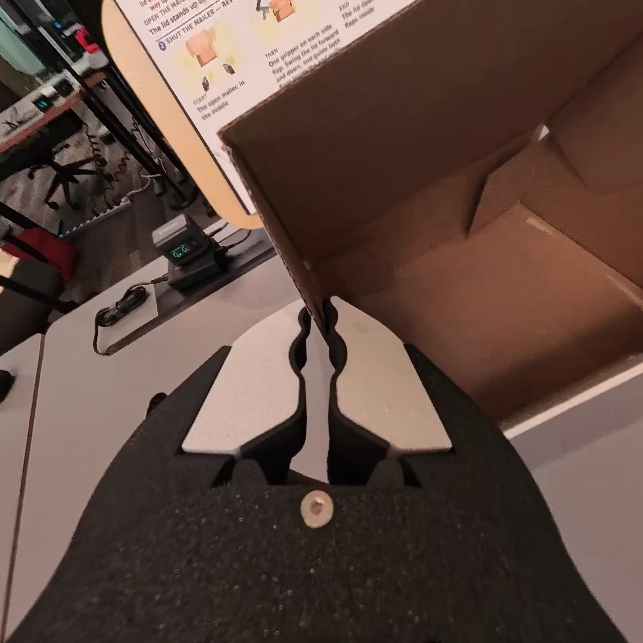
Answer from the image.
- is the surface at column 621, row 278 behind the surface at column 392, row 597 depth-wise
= yes
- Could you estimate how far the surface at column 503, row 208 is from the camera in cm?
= 35.7
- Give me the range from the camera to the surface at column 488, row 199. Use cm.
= 32.2
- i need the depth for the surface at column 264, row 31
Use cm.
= 26.9
